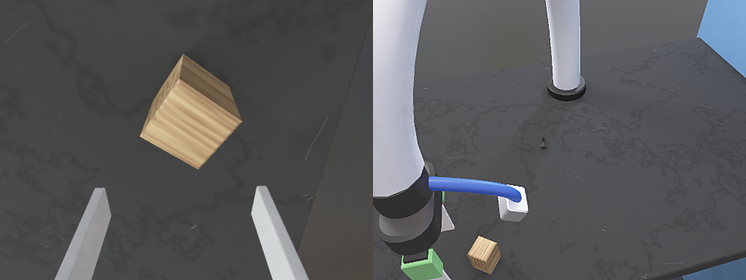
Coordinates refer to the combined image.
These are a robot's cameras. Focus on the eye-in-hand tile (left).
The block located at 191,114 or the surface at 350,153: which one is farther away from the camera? The more distant is the surface at 350,153.
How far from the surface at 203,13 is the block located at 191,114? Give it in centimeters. 5.4 centimeters or so.
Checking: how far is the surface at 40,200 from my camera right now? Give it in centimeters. Roughly 17.9 centimeters from the viewpoint.
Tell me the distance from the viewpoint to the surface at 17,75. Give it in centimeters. That's 12.9 centimeters.
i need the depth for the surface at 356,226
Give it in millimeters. It's roughly 1457 millimeters from the lens.
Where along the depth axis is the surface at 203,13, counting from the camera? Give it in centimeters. Looks like 11.2 centimeters.
